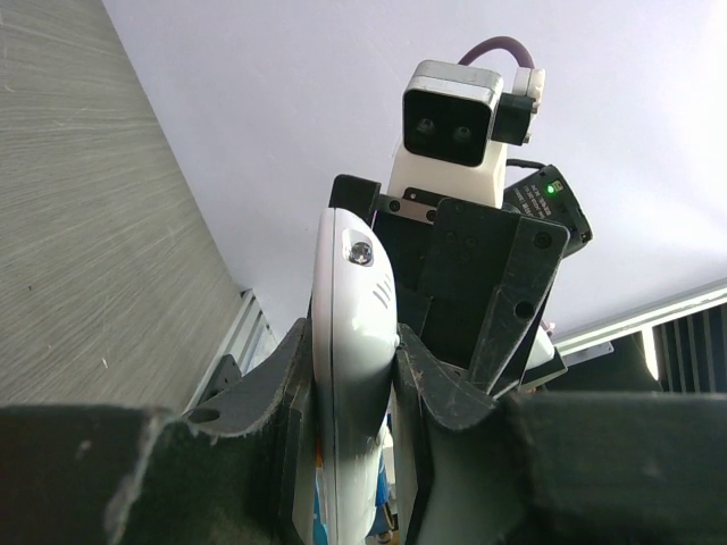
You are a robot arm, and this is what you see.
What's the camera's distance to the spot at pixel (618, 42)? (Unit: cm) 66 centimeters
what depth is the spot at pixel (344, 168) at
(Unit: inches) 27 inches
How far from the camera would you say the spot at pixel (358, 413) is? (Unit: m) 0.10 meters
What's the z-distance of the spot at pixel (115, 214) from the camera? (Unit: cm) 44 centimeters
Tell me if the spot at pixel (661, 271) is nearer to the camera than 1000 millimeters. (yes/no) yes
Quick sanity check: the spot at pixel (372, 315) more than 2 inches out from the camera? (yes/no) yes
